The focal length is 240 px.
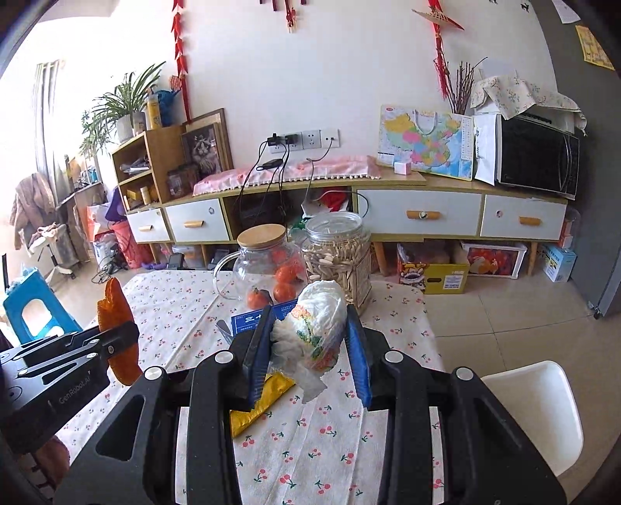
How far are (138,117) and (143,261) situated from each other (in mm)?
959

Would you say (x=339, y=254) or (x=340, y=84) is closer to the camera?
(x=339, y=254)

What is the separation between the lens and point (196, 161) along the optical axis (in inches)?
46.24

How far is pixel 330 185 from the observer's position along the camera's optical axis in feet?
2.693

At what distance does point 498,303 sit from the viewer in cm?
70.5

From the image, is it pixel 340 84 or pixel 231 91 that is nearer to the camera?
pixel 340 84

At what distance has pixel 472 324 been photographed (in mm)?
661

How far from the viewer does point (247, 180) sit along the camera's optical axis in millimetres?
898

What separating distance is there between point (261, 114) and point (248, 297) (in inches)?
38.14

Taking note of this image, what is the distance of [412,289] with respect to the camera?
41.5 centimetres

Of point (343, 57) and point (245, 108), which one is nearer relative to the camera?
point (343, 57)

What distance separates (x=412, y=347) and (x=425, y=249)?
2.408 feet

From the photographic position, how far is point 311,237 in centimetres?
33.4

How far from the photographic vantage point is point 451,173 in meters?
0.807

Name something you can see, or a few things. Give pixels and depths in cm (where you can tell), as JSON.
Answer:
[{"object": "potted plant", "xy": [124, 105]}, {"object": "colourful map bag", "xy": [426, 142], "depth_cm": 82.7}]

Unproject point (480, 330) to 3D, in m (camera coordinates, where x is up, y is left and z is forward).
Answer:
(-0.258, -0.573, 0.627)

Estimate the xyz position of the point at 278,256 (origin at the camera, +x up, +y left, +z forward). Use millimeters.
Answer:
(-4, 53, 385)

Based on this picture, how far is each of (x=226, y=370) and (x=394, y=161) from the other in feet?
3.298
